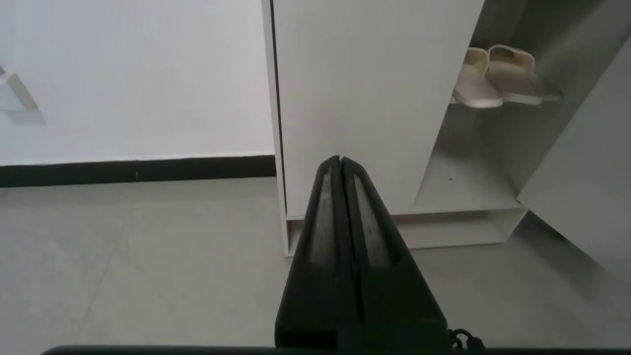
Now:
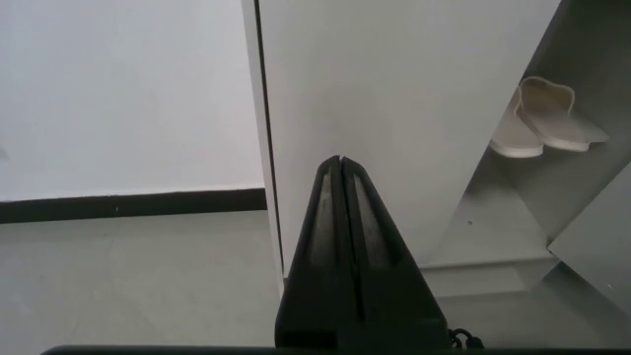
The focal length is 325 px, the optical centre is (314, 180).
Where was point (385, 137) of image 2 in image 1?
[370, 80]
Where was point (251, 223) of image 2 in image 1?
[258, 186]
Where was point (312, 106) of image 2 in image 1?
[313, 51]
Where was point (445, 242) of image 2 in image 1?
[427, 193]
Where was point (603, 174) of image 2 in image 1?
[557, 127]
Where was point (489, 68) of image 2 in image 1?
[448, 22]
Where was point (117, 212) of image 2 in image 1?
[137, 177]
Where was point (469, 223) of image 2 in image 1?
[450, 179]
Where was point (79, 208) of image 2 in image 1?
[103, 173]
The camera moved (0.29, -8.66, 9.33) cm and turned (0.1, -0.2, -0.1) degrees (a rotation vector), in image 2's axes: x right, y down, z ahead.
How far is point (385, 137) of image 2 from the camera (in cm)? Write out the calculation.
Match in image 1: (370, 80)
Lens distortion: small
With the camera's turn undone = (370, 80) rotated by (-0.1, 0.2, 0.1) degrees = (371, 81)
Disparity in y = 81 − 137 = -56 px
Pixels from centre = 81 − 180 = -99 px
Depth = (focal length × move down − pixels from centre × move ahead) / disparity = (325 × (-8.66) − (-99) × 9.33) / (-56) = (-2814.5 − (-923.67)) / (-56) = -1890.83 / (-56) = 33.8 cm
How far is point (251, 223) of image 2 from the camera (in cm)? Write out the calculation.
Match in image 1: (258, 186)
Lens distortion: small
With the camera's turn undone = (258, 186) rotated by (-0.1, 0.2, 0.1) degrees = (259, 186)
Disparity in y = 186 − 223 = -37 px
Pixels from centre = 186 − 180 = 6 px
Depth = (focal length × move down − pixels from centre × move ahead) / disparity = (325 × (-8.66) − 6 × 9.33) / (-37) = (-2814.5 − 55.98) / (-37) = -2870.48 / (-37) = 77.6 cm
